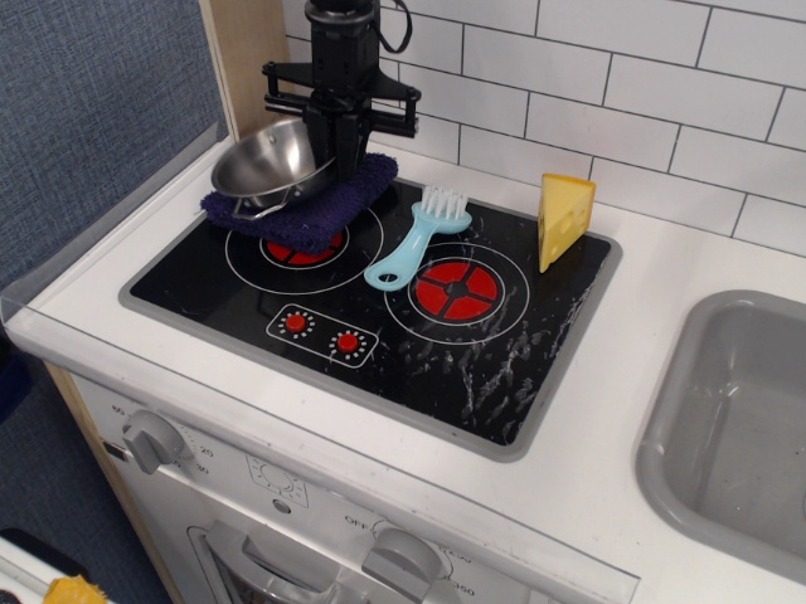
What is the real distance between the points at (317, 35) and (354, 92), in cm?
3.8
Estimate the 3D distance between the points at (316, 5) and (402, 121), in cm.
8.3
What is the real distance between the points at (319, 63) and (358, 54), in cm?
2.5
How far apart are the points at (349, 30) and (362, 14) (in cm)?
1.2
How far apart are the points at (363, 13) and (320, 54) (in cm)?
3.6
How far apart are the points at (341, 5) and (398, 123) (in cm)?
7.8
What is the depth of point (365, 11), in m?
0.433
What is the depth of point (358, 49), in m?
0.445
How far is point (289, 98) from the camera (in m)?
0.486
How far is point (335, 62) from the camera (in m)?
0.450
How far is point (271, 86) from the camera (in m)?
0.483
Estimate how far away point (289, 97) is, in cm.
48.8
